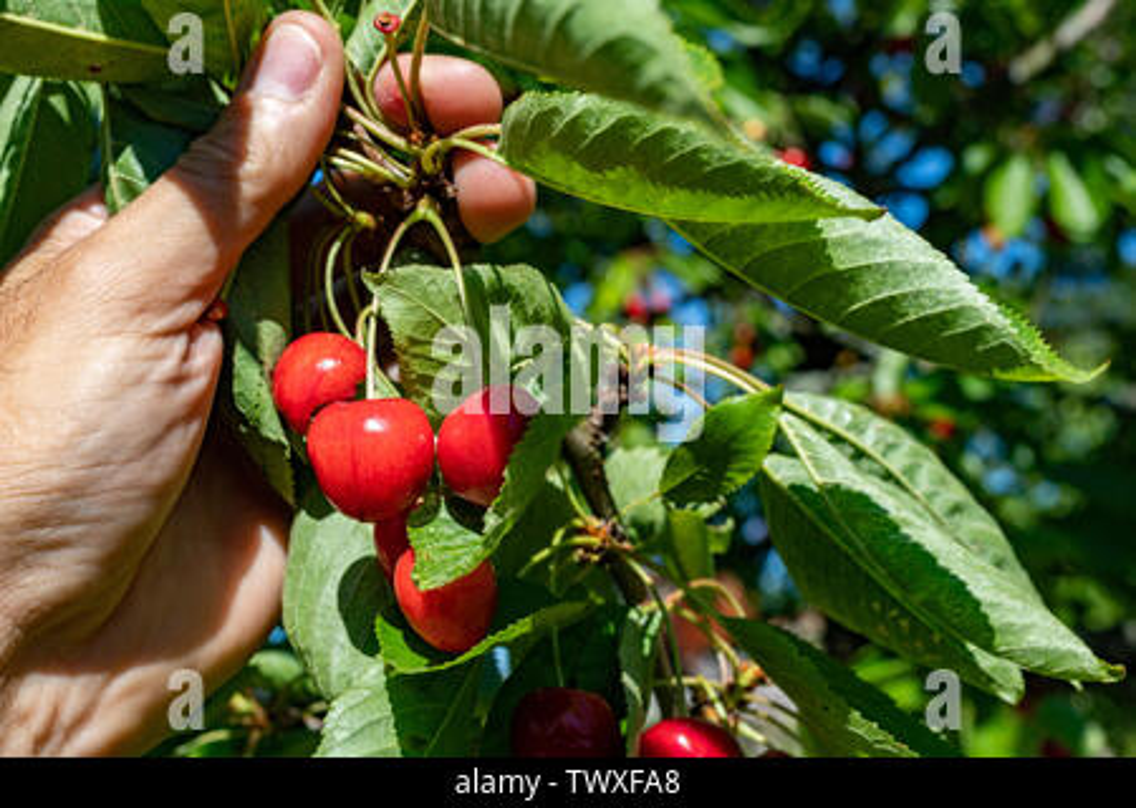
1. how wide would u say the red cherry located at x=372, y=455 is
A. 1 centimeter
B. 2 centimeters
B. 2 centimeters
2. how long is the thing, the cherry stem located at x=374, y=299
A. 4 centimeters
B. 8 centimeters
A. 4 centimeters
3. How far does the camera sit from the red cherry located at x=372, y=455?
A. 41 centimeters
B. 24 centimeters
B. 24 centimeters
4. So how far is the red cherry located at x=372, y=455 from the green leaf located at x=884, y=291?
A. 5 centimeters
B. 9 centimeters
B. 9 centimeters
